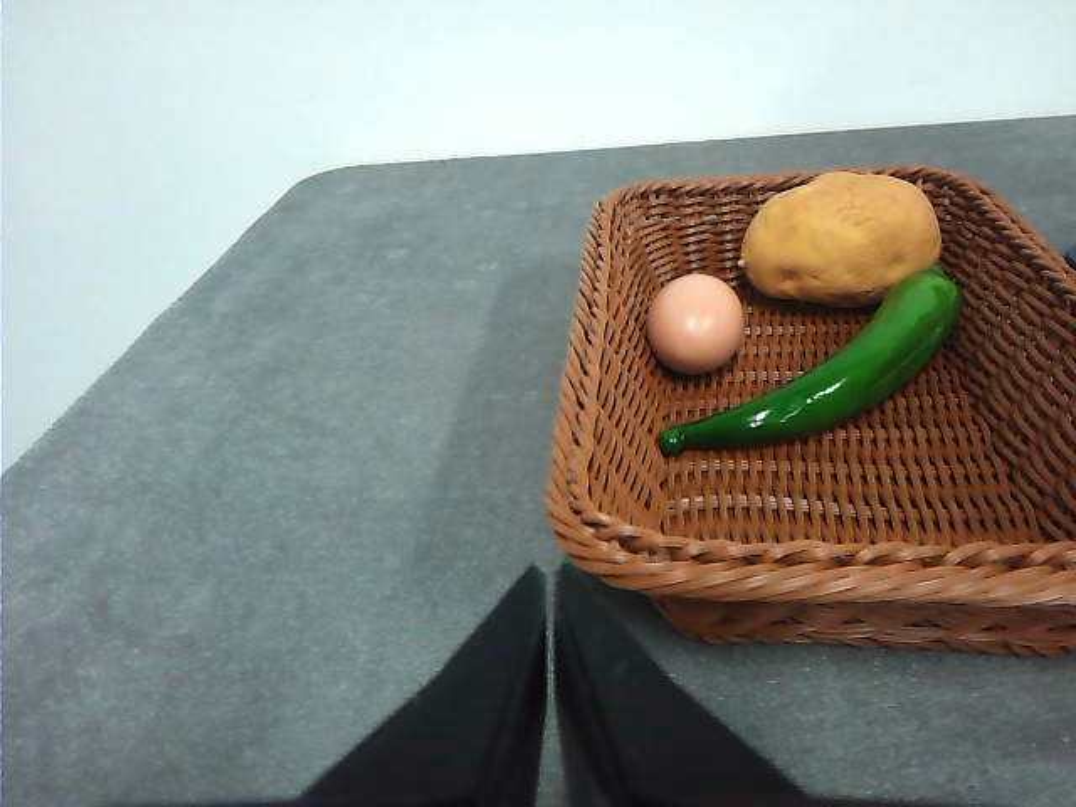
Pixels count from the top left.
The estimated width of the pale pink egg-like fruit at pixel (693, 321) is 4.3 cm.
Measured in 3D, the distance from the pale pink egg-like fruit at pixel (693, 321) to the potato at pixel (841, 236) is 8.7 cm.
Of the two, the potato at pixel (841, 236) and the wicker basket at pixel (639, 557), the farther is the potato.
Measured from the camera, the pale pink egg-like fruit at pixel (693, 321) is 33.1 cm away.
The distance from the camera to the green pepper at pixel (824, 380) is 30.2 cm.
